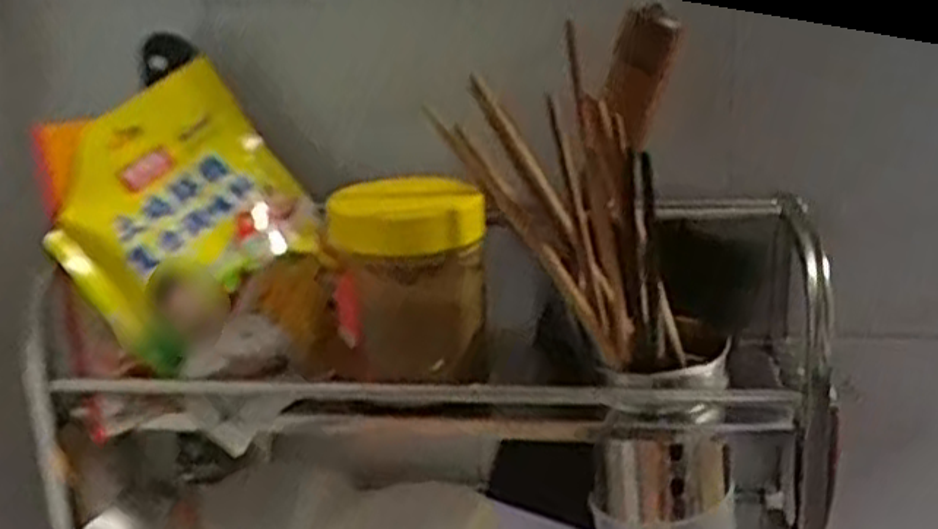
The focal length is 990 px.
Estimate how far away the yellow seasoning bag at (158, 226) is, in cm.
52.2
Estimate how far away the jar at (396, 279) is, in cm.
51.1
